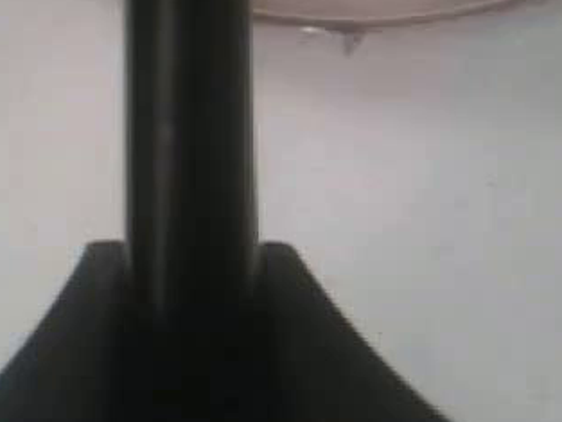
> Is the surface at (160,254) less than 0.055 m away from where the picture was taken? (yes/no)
no
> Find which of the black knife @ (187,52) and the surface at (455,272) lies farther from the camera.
the surface at (455,272)
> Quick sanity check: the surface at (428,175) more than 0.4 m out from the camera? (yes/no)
no
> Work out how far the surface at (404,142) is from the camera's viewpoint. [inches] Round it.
It's roughly 9 in from the lens.
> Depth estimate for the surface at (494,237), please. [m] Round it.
Roughly 0.25 m from the viewpoint.
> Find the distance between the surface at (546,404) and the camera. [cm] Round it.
It's 26 cm away.
